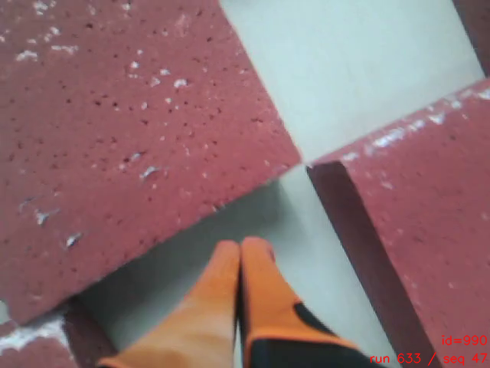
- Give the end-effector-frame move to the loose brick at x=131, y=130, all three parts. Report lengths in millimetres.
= left by 40, then up by 36, then forward by 33
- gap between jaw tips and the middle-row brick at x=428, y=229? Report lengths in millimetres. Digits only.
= 84
